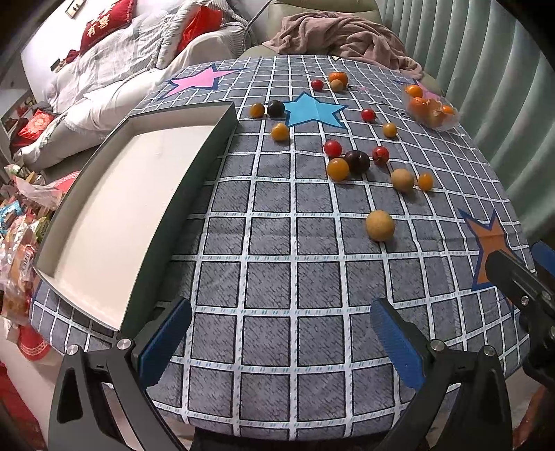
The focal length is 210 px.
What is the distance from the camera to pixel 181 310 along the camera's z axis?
0.094 m

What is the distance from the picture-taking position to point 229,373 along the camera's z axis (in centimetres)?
12.6

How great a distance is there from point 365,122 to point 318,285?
0.258m

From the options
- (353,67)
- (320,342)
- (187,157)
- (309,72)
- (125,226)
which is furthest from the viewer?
(353,67)

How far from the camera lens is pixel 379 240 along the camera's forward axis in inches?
6.62

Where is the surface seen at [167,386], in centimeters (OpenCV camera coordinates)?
(-8.6, 11.4, 11.6)

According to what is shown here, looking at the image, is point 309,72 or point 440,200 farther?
point 309,72

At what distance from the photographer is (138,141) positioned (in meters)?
0.264

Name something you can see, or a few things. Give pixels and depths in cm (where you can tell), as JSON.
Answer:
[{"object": "dark plum", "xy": [357, 162], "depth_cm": 20.2}, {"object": "tan round fruit", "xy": [380, 226], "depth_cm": 16.2}, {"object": "clear bowl", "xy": [447, 122]}, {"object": "dark tray", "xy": [194, 173], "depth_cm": 18.7}]

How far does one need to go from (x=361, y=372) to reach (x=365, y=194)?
163 mm

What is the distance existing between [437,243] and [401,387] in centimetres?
13.9

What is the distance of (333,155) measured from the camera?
0.223 meters

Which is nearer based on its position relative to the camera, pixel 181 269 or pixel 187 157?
pixel 181 269

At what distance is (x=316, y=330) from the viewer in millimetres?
143

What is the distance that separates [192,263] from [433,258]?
0.721 ft

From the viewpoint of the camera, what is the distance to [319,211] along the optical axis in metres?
0.191

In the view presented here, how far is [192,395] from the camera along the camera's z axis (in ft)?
0.378

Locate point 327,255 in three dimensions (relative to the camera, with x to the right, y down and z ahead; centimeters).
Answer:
(3.9, 1.5, 17.0)
